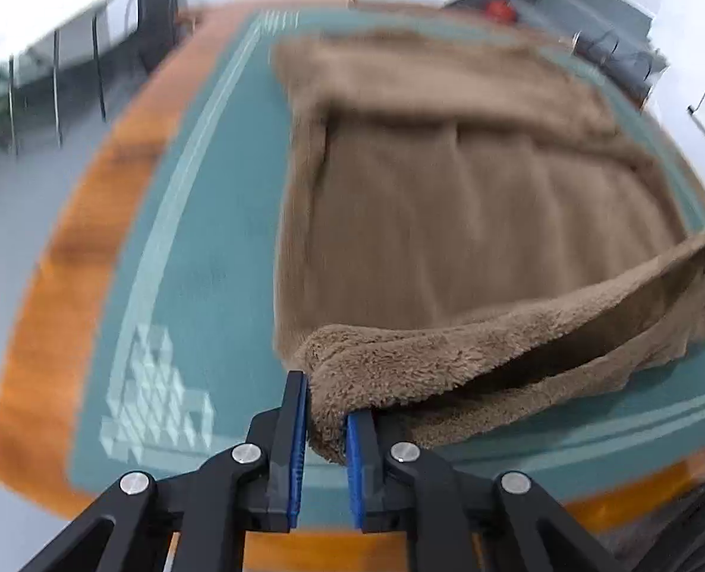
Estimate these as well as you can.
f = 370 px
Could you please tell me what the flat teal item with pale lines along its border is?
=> It looks like a mat laid over the wooden table.
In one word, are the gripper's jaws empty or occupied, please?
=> Occupied
please estimate depth for the brown fleece garment at 460,217
=> 10.9 inches
Depth ordering question: the point at 117,37 in front of the point at 204,441 relative to the camera? (Y/N)
=> N
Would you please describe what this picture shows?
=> A gripper with black and blue fingers holds the edge of a fuzzy brown cloth that is partly spread out on a teal mat on a wooden table.
